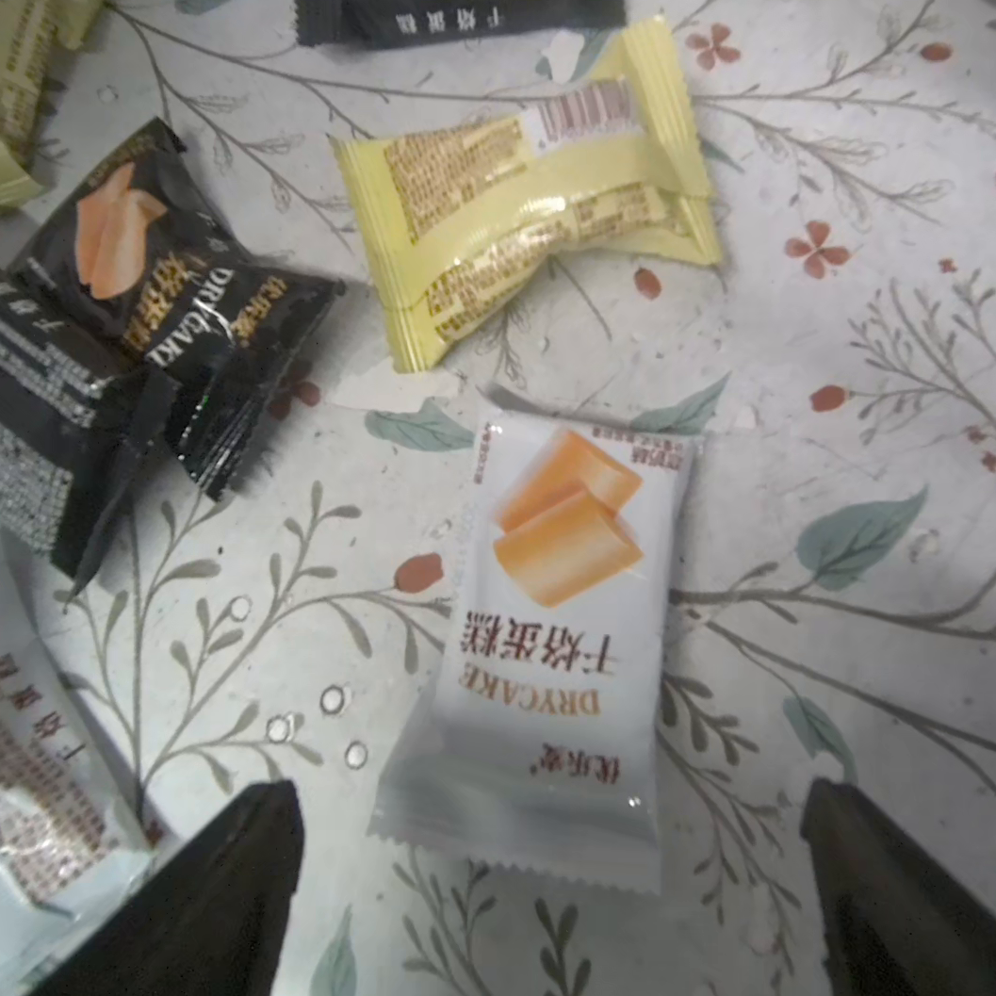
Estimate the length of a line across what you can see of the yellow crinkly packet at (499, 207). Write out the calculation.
Real size ≈ 7.9 cm
Edges: (369, 255), (696, 136)
Size in pixels = sqrt((696 - 369)^2 + (255 - 136)^2) = 348 px
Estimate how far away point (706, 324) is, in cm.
15.3
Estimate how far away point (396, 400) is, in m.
0.154
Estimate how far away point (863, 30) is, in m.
0.171
